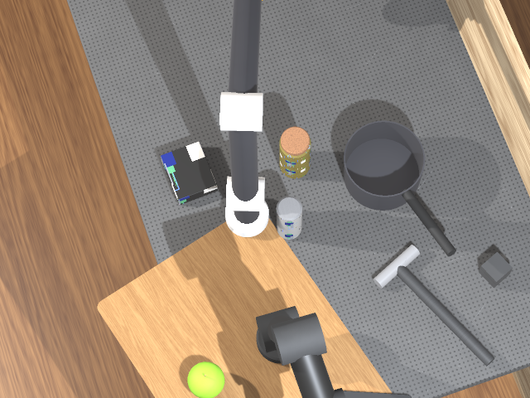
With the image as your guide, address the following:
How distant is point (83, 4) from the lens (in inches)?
146.77

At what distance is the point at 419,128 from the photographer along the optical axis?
3.62 meters

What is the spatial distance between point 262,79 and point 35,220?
3.469 ft

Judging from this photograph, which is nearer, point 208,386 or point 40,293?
point 208,386

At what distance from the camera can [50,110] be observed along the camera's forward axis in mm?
4573

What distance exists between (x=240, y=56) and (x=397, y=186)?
0.61 m

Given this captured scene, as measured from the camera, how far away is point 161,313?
11.462 ft

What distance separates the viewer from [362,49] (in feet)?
12.09

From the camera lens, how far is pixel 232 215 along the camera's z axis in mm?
3525

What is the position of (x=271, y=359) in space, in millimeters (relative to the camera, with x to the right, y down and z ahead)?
(13, 328, 3432)

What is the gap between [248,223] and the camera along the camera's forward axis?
351.6cm

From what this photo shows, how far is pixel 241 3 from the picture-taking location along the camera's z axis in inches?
125.34

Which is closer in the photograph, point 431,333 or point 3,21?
point 431,333

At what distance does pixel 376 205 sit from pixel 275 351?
382 millimetres

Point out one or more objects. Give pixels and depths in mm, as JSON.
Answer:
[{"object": "pot", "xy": [388, 172], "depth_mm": 3586}, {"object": "block", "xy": [495, 269], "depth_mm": 3468}]

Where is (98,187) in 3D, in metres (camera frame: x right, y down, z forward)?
(-0.445, -0.030, 4.498)

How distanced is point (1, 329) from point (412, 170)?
1.34 metres
